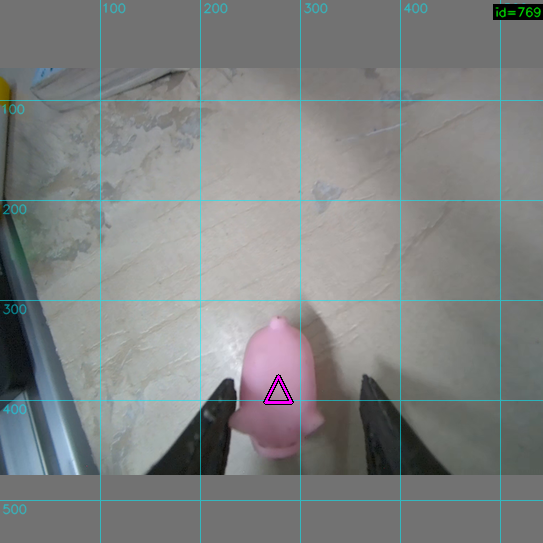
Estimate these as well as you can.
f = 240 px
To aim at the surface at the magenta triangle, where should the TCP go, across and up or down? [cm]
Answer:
0.6 centimeters left; 0.5 centimeters up
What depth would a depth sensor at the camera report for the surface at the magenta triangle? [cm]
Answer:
9.1 centimeters
